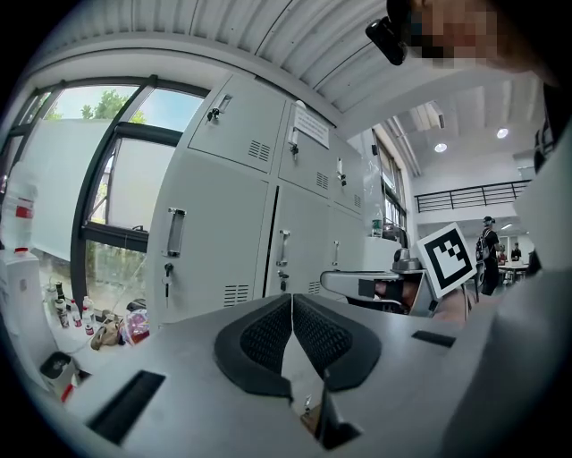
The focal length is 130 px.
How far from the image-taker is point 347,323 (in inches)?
2.44

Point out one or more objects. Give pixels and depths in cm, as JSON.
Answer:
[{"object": "handle", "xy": [175, 232], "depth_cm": 25.1}]

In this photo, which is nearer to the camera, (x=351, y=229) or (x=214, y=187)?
(x=214, y=187)

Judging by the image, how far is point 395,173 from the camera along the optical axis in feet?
13.658

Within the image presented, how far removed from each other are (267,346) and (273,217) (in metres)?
0.369

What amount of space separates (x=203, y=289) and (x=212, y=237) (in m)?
0.130

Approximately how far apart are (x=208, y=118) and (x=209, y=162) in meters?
0.140

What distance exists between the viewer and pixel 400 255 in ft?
0.530

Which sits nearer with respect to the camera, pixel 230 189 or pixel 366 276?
pixel 366 276

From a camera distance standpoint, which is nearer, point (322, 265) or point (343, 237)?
point (322, 265)

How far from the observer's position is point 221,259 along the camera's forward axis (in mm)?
317

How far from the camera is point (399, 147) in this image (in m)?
3.597

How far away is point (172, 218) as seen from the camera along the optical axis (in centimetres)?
24.5

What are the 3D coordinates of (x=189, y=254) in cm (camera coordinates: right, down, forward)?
(-22.9, 5.9, 26.8)

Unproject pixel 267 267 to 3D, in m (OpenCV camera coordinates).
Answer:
(-0.063, 0.116, 0.400)

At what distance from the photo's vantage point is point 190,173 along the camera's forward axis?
0.277 meters

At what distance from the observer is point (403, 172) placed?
4.353 metres

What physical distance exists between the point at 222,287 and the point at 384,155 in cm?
540.6
